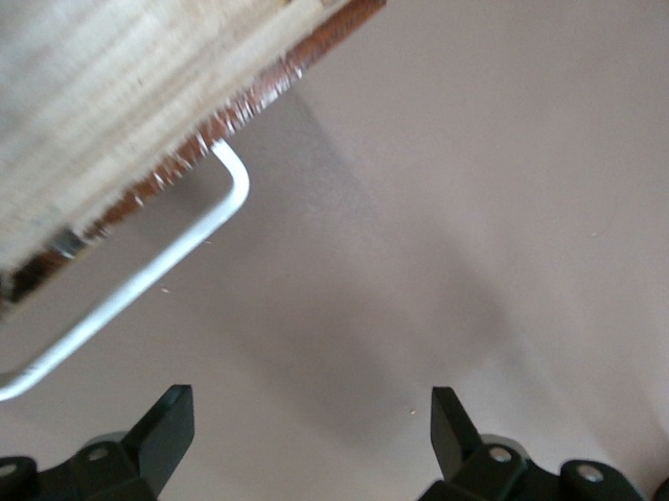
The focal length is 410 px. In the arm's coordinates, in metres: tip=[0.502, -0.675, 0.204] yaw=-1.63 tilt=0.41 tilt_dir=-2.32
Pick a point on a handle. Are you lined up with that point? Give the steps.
Handle: at (157, 271)
Where the gripper would land: (248, 249)
Error right in the picture ≈ -0.077 m
Error up in the picture ≈ -0.010 m
Picture right, in the arm's axes = (cos(yaw), sin(yaw)) = (cos(-1.63), sin(-1.63)) = (-0.059, -0.998)
Picture up, in the arm's axes = (-sin(yaw), cos(yaw)) = (0.998, -0.059)
Move = error right × picture right + error up × picture up = -0.077 × (-0.059, -0.998) + (-0.010) × (0.998, -0.059) = (-0.005, 0.077) m
New position = tip + move = (0.502, -0.675) + (-0.005, 0.077) = (0.497, -0.598) m
Length of the move = √((-0.005)² + 0.077²) = 0.077 m
Lined up (within 0.02 m)? 0.077 ≥ 0.02, so no
